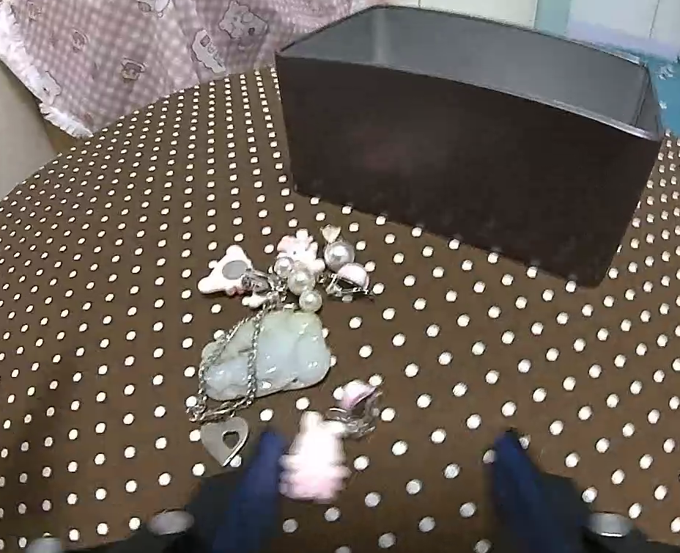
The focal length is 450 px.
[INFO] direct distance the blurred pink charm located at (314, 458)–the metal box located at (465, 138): 11.2 centimetres
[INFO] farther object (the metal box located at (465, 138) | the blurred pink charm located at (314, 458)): The metal box
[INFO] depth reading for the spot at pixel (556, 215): 14.4 centimetres
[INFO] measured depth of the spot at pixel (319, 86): 15.8 centimetres
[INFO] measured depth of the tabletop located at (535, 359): 13.7 centimetres
